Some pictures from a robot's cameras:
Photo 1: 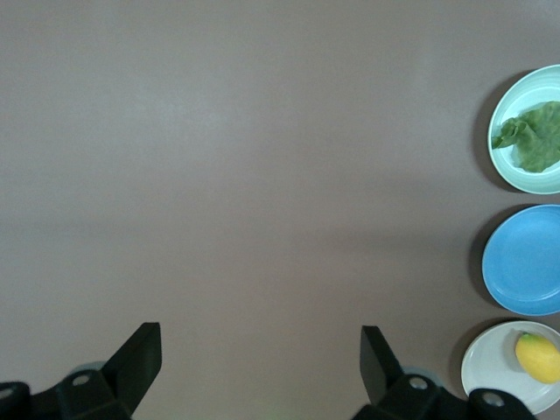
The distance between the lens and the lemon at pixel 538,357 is 555 mm.
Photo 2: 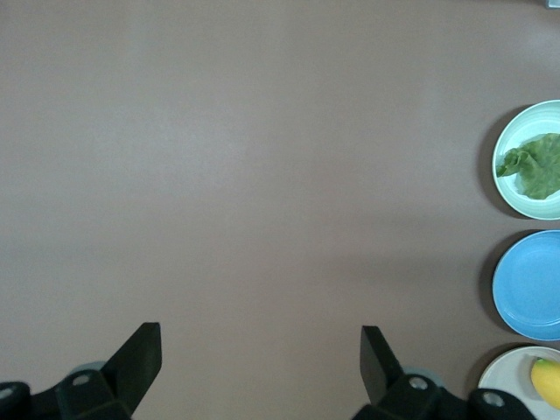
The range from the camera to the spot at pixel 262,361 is 638 mm.
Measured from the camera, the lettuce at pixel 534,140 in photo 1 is 530 mm away.
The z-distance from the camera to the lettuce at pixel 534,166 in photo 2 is 561 mm.
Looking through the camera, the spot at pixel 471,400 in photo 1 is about 96 mm away.
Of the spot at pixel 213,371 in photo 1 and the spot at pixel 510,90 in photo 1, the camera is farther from the spot at pixel 213,371 in photo 1.
